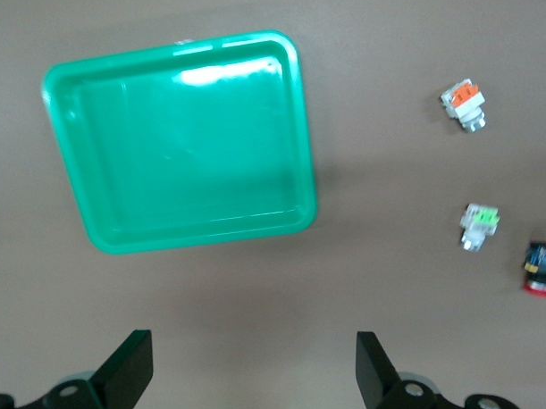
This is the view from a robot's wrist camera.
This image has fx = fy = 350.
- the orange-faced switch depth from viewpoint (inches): 17.1
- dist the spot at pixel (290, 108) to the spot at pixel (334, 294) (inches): 11.5
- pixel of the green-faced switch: (479, 226)
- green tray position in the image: (297, 141)
